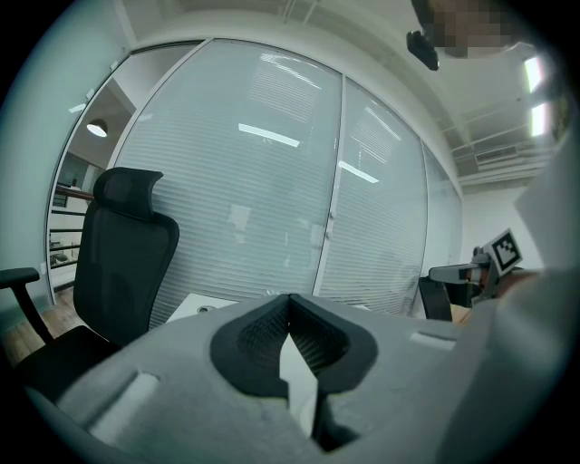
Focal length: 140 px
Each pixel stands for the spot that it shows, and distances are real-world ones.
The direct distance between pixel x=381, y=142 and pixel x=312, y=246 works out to 35.5 inches.
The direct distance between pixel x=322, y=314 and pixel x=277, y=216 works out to 20.0 inches.
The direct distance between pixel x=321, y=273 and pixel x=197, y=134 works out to 32.8 inches.
